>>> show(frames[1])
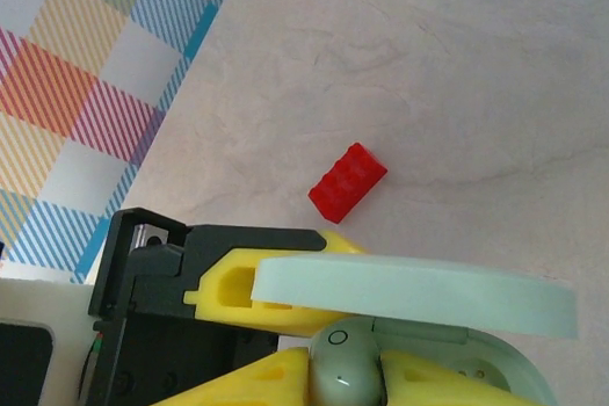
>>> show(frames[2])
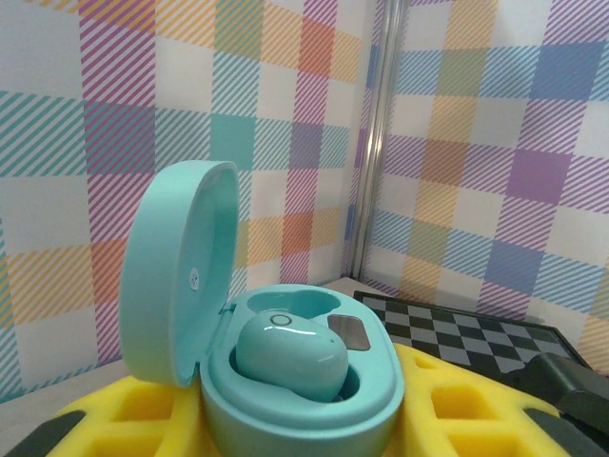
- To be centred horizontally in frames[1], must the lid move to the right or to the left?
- Left
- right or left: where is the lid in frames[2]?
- Left
